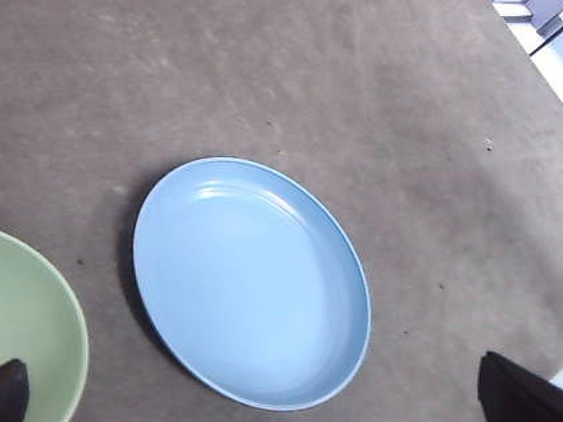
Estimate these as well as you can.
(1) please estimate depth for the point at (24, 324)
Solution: 34.6 centimeters
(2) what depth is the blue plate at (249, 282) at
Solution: 46.5 centimeters
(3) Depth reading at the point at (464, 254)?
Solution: 64.3 centimeters
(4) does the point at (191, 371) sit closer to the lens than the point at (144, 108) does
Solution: Yes
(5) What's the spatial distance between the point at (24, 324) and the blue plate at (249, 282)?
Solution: 17.2 centimeters
